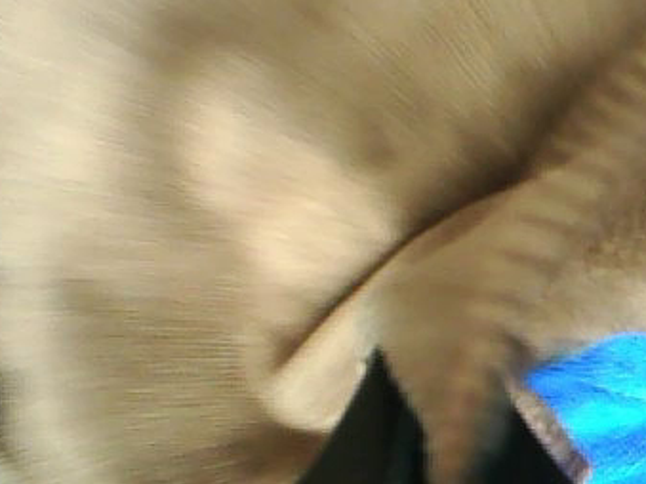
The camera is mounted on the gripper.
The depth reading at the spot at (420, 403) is 4 inches.
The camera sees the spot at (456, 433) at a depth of 4 inches.
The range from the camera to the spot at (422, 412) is 4 inches.
